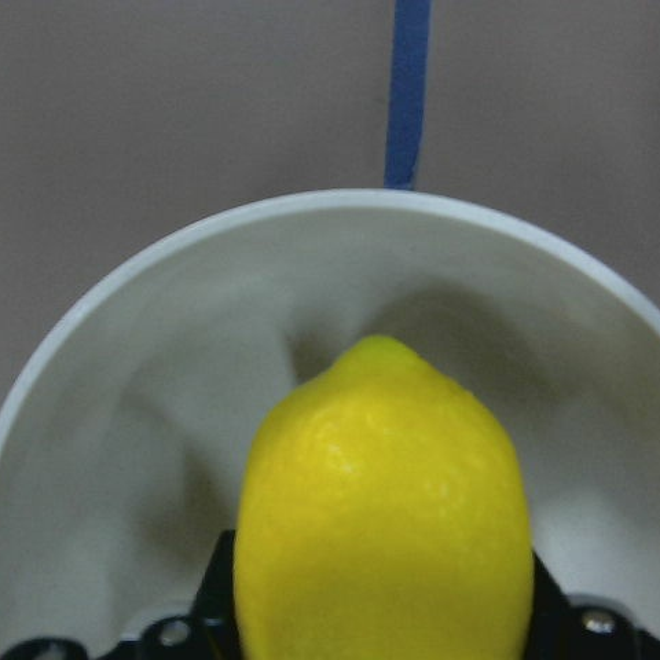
Judging by eye, the lemon at (380, 510) is 113 mm from the camera.
